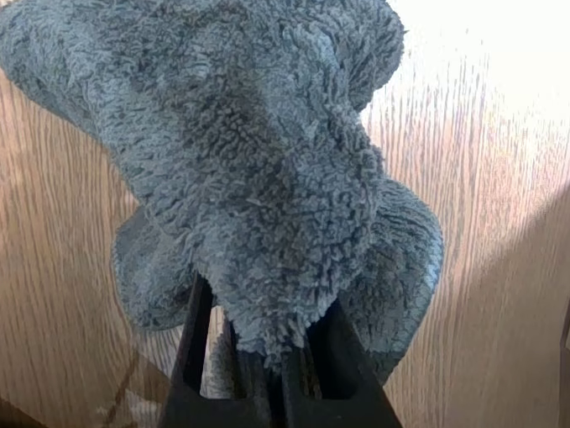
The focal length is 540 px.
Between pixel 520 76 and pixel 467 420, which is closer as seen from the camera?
pixel 520 76

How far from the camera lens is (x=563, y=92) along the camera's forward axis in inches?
19.48

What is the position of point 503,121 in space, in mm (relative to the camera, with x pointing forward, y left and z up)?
(494, -183, 79)

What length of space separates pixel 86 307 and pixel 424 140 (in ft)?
1.113

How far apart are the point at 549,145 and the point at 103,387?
47.1 cm

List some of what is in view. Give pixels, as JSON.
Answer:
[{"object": "fuzzy grey-teal microfibre cloth", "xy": [243, 138]}]

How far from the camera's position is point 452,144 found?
0.493m

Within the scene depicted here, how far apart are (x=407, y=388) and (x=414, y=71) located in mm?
317

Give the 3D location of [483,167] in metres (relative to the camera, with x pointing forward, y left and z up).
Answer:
(0.505, -0.172, 0.041)

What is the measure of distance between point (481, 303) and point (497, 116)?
0.180m

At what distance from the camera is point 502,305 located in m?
0.557

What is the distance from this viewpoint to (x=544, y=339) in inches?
22.78

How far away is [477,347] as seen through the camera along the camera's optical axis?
1.868ft

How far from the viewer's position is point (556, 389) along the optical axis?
604mm

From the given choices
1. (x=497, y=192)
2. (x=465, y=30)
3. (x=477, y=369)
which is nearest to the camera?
(x=465, y=30)

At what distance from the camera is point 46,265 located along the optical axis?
46.3cm

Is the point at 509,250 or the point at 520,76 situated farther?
the point at 509,250

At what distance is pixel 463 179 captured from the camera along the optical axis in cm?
50.5
